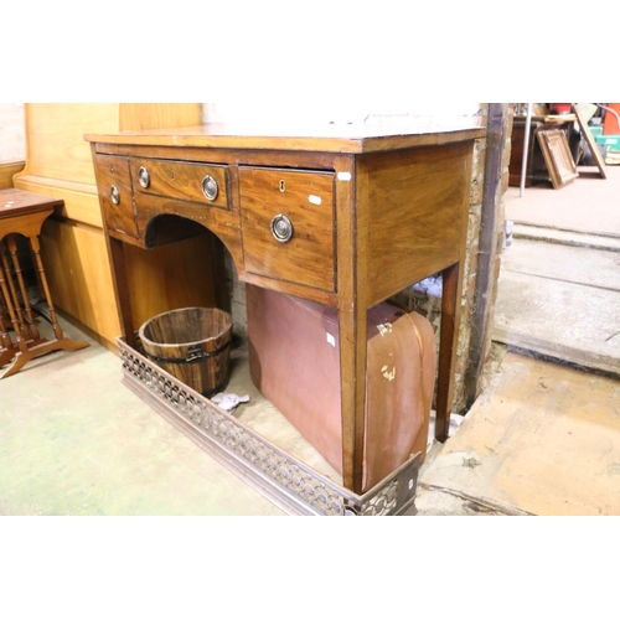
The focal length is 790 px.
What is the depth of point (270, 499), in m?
2.185
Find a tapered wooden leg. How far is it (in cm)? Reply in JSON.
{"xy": [448, 349], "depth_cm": 226.2}
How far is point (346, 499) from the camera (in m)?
1.991
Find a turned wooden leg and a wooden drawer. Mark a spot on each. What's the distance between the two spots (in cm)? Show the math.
Turned wooden leg: pixel (45, 287), depth ≈ 295.9 cm
Wooden drawer: pixel (301, 217), depth ≈ 181.0 cm
Difference across the image ≈ 98.2 cm
Depth difference = 295.9 - 181.0 = 114.9 cm
Straight-line distance = √(difference across the image² + depth difference²) = √(98.2² + 114.9²) = 151.1 cm
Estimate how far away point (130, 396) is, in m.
2.735
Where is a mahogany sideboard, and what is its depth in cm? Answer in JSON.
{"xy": [301, 225], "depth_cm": 181.7}
